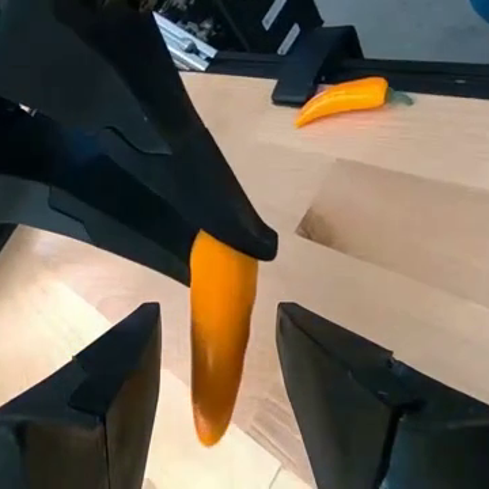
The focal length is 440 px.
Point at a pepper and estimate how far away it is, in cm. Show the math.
Position in the image: (219, 333)
Opposite edges: (223, 243), (223, 435)
Size in the image = 435 - 243 = 192 px
Physical size: about 4.4 cm
Distance from the camera = focal length * physical size / size in the image = 440 * 4.4 / 192 = 10.1 cm
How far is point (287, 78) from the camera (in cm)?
26.6
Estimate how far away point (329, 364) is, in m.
0.080
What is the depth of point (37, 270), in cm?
34.1
